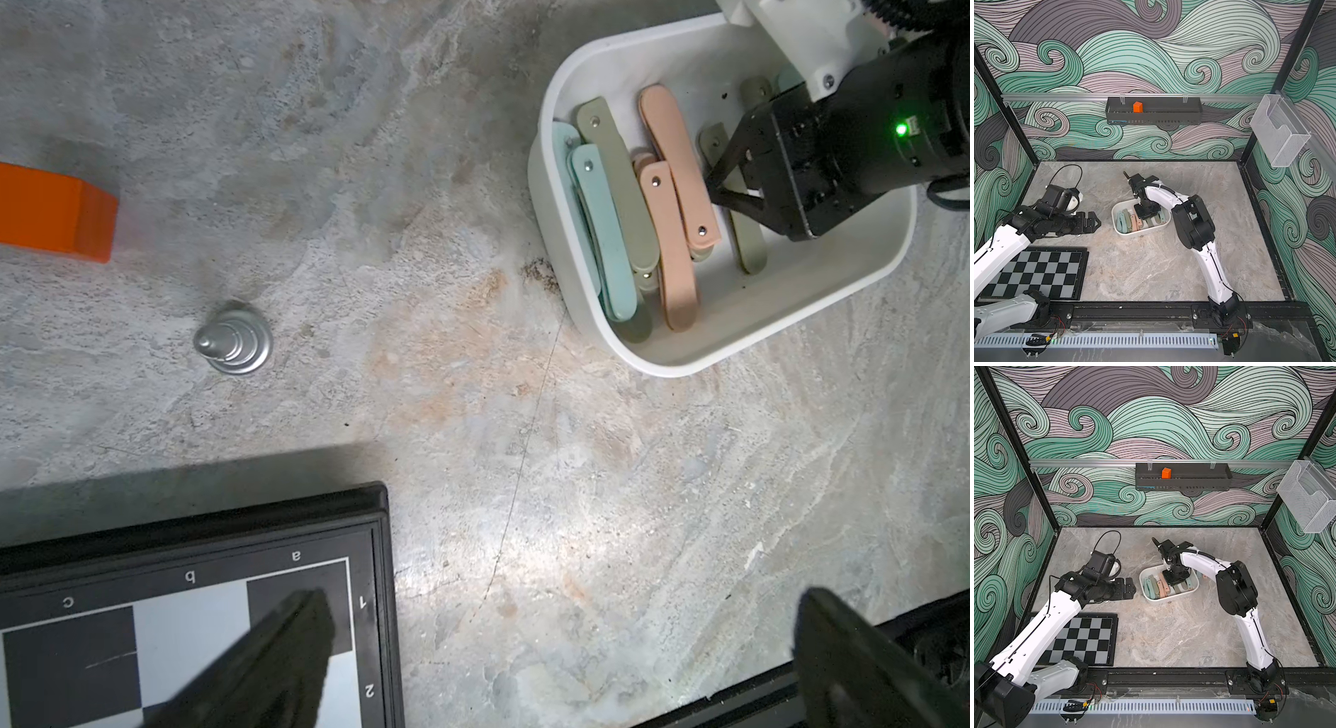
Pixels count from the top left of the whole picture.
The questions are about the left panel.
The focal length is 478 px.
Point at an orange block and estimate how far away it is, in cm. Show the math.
Position in the image: (47, 209)
Opposite edges: (42, 249), (57, 173)
Span in pixels = √((57 - 42)² + (249 - 173)²) = 77 px
True span ≈ 2.9 cm
Distance = focal length · true span / span in pixels = 478 · 2.9 / 77 = 18.0 cm
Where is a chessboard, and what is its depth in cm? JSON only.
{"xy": [106, 644], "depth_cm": 18.6}
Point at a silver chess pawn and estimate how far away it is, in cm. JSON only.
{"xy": [232, 341], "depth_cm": 19.9}
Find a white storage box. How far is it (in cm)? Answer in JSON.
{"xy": [732, 341], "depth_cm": 26.0}
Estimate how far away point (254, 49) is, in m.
0.237
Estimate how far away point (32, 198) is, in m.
0.185
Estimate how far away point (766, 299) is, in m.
0.312
